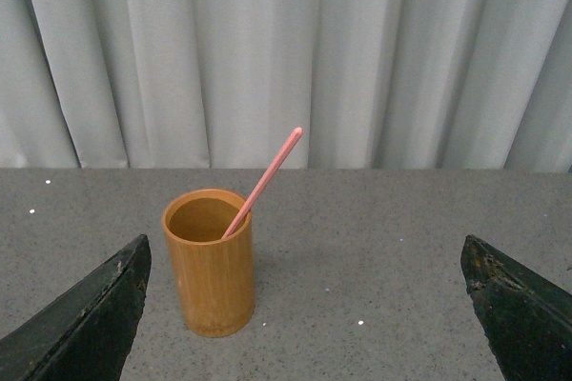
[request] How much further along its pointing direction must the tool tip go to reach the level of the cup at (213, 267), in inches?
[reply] 6.4 inches forward.
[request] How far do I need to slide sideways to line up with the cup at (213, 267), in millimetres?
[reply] Should be 56 millimetres left.
